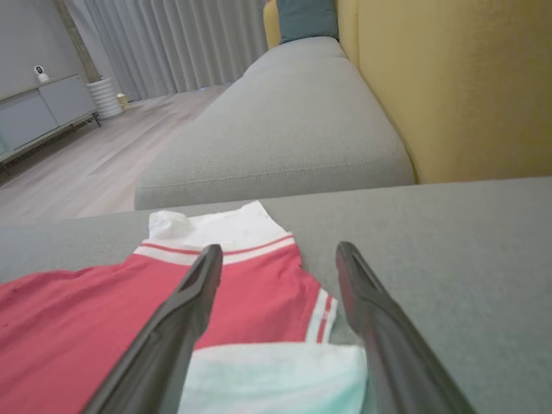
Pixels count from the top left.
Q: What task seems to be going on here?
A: The gripper seems to be about to pick up or fold the cloth on the sofa.
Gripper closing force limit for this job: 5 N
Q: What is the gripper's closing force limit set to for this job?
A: The closing force limit is set to 5 N.
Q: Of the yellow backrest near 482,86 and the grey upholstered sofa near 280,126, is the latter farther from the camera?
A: Yes
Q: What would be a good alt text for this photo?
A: A gripper reaches toward a red, white and pale aqua piece of fabric lying on a grey sofa.
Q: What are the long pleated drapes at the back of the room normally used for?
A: Covering a window
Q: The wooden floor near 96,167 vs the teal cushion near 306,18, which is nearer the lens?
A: The wooden floor
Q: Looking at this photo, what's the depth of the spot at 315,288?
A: About 0.194 meters
